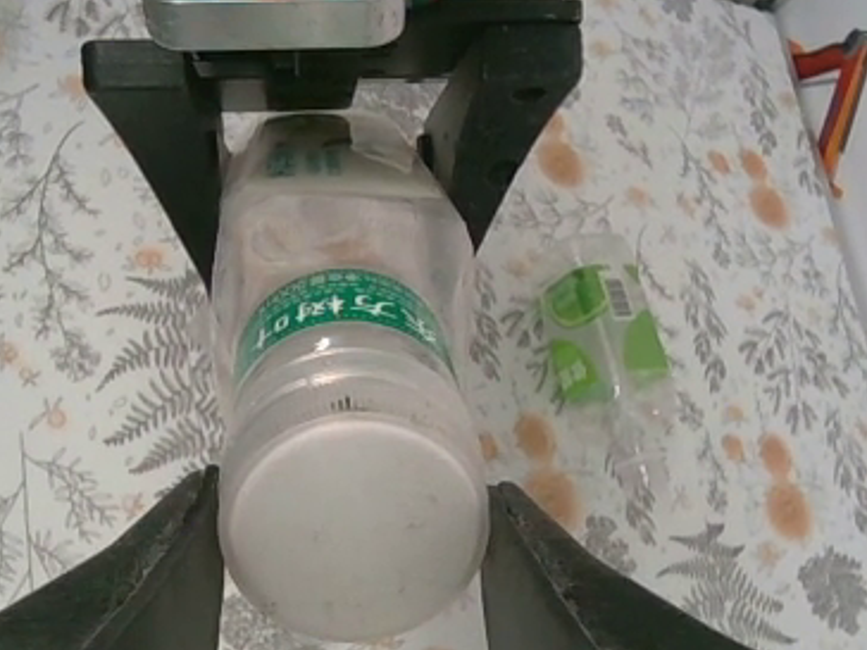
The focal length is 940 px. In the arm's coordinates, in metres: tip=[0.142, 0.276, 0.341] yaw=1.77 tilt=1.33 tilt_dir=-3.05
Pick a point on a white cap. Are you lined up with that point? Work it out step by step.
White cap: at (353, 496)
Spot straight below the gripper: (355, 499)
Gap right in the image ~ -0.007 m
Gap up in the image ~ -0.006 m
Image right, in the arm's axes = (cos(yaw), sin(yaw)) = (cos(1.77), sin(1.77)) = (-0.198, 0.980)
Image up, in the arm's axes = (-sin(yaw), cos(yaw)) = (-0.980, -0.198)
Move = gap right * image right + gap up * image up = -0.007 * (-0.198, 0.980) + (-0.006) * (-0.980, -0.198) = (0.007, -0.006) m
Target = tip + move = (0.142, 0.276) + (0.007, -0.006) = (0.149, 0.270) m
Distance to move = sqrt(0.007**2 + (-0.006)**2) = 0.009 m
Lined up (within 0.02 m)? 0.009 < 0.02, so yes
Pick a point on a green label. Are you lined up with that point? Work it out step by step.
Green label: at (344, 294)
Spot straight below the gripper: (355, 499)
Gap right in the image ~ -0.003 m
Gap up in the image ~ 0.037 m
Image right, in the arm's axes = (cos(yaw), sin(yaw)) = (cos(1.77), sin(1.77)) = (-0.198, 0.980)
Image up, in the arm's axes = (-sin(yaw), cos(yaw)) = (-0.980, -0.198)
Move = gap right * image right + gap up * image up = -0.003 * (-0.198, 0.980) + 0.037 * (-0.980, -0.198) = (-0.036, -0.010) m
Target = tip + move = (0.142, 0.276) + (-0.036, -0.010) = (0.106, 0.266) m
Distance to move = sqrt((-0.036)**2 + (-0.010)**2) = 0.037 m
Lined up (within 0.02 m)? 0.037 >= 0.02, so no
